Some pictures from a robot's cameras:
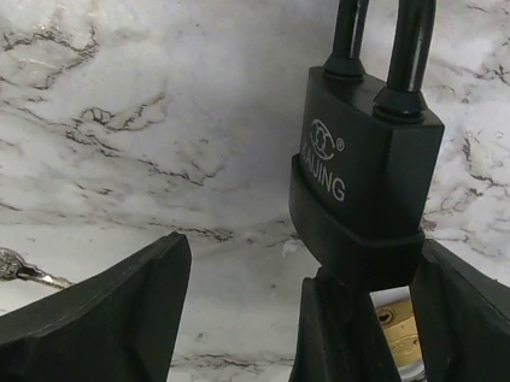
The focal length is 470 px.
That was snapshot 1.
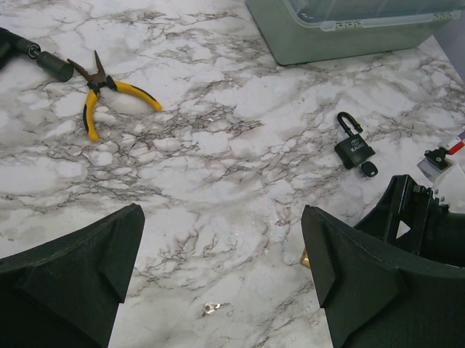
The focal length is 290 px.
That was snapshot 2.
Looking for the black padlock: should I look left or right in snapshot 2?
Right.

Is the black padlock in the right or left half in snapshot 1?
Right.

